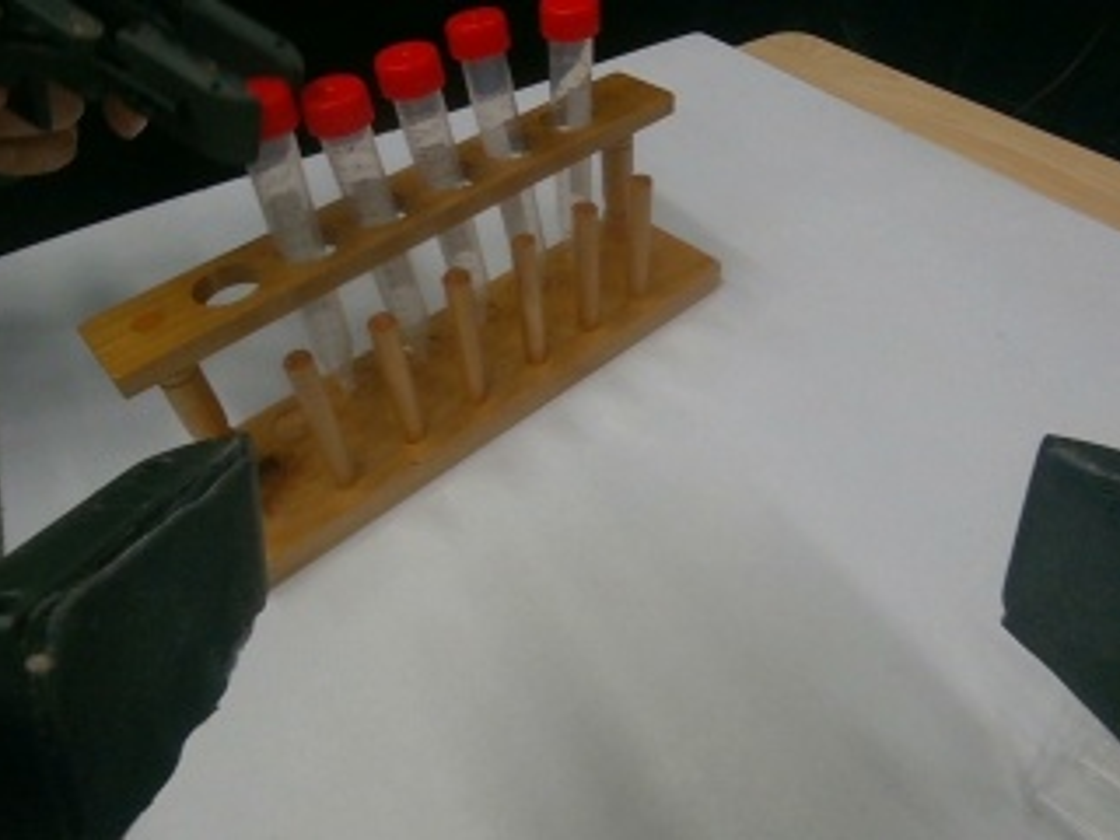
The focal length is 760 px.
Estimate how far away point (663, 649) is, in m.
0.240
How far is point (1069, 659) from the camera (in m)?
0.075
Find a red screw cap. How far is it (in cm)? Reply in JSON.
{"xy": [470, 47], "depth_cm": 26.3}
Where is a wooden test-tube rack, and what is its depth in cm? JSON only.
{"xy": [411, 442], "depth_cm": 28.6}
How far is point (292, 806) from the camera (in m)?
0.215
